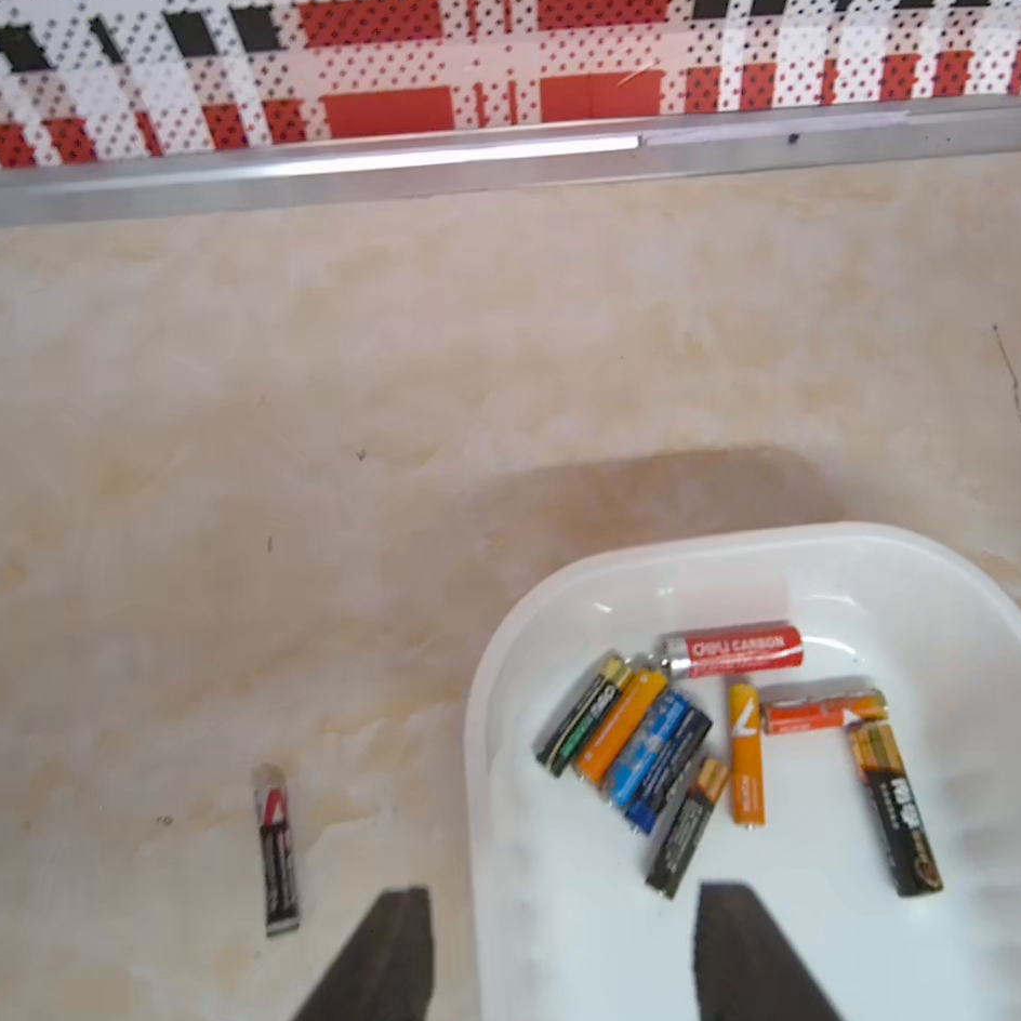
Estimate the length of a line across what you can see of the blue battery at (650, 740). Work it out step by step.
Physical size ≈ 4.1 cm
Endpoints: (610, 801), (681, 695)
Size in pixels = √((681 − 610)² + (801 − 695)²) = 128 px
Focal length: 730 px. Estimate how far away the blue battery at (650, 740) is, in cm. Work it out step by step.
Depth = focal length × physical size ÷ size in pixels = 730 × 4.1 ÷ 128 = 23.4 cm
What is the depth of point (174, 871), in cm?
24.2
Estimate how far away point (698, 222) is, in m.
0.36
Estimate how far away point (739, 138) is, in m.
0.41
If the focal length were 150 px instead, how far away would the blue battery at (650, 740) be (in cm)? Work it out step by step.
Depth = focal length × physical size ÷ size in pixels = 150 × 4.1 ÷ 128 = 4.8 cm
